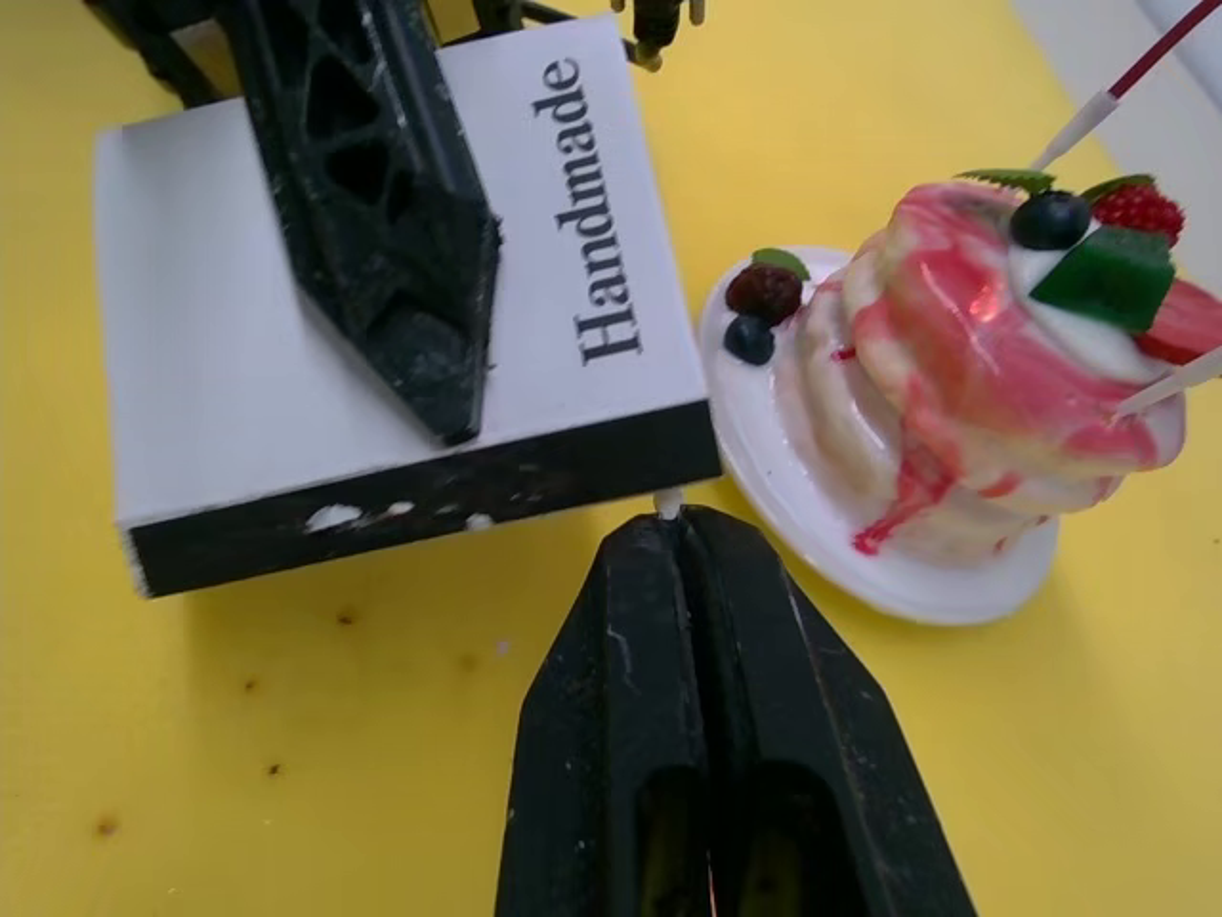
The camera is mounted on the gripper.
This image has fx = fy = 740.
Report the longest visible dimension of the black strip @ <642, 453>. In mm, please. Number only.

80

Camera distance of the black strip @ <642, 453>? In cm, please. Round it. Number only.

10

